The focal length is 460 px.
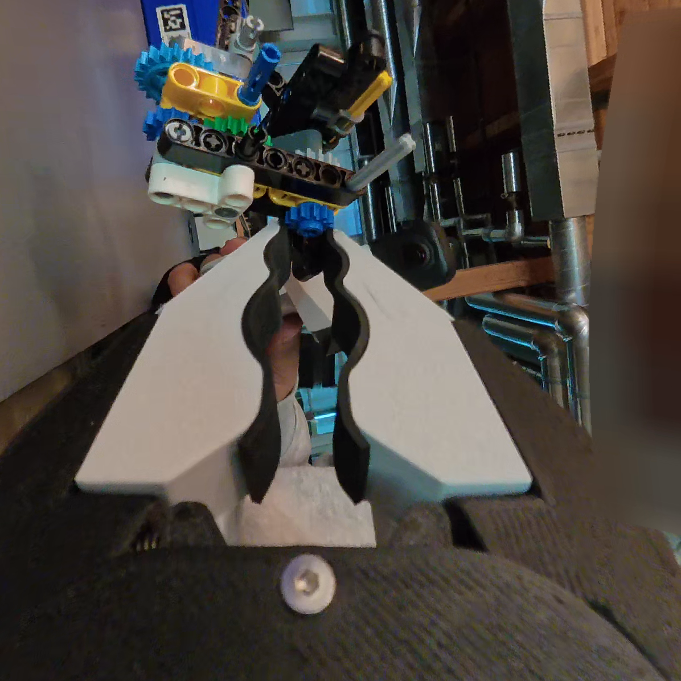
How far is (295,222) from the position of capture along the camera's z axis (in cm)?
12.5

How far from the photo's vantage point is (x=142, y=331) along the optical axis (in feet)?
0.293

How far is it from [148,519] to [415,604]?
3.5 centimetres

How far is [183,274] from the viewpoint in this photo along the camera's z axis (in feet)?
0.828

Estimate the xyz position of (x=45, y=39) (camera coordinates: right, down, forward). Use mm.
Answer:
(-115, -118, 155)

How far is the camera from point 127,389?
78mm

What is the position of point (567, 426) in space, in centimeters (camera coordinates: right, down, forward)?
(3.6, 1.2, 7.8)

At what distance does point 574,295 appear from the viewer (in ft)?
9.448

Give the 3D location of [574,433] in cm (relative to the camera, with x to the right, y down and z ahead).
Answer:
(3.6, 1.3, 7.7)

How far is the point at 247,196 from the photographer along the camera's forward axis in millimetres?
106

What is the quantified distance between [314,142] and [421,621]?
0.116 meters

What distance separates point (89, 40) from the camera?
214 mm

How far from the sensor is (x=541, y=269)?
326.9 centimetres

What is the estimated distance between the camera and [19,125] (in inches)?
5.10
